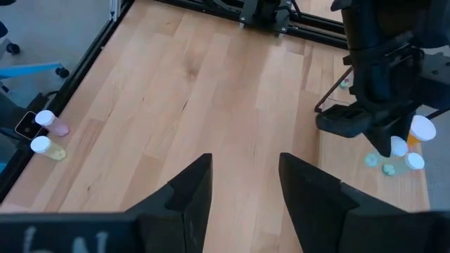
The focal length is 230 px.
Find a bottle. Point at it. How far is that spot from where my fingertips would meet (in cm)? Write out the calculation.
Where the fingertips would meet: pixel (246, 161), depth ~ 10.9 cm
Bottle: pixel (44, 147), depth ~ 36.3 cm
Forward = object depth - fingertip depth = 36.3 - 10.9 = 25.4 cm
Right of the fingertips ~ -30.1 cm
Down from the fingertips ~ 2.1 cm
Distance = sqrt(forward**2 + right**2 + down**2) = sqrt(25.4**2 + (-30.1)**2 + 2.1**2) = 39.4 cm
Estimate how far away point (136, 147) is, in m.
0.44
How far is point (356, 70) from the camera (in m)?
0.27
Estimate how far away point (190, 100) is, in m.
0.49
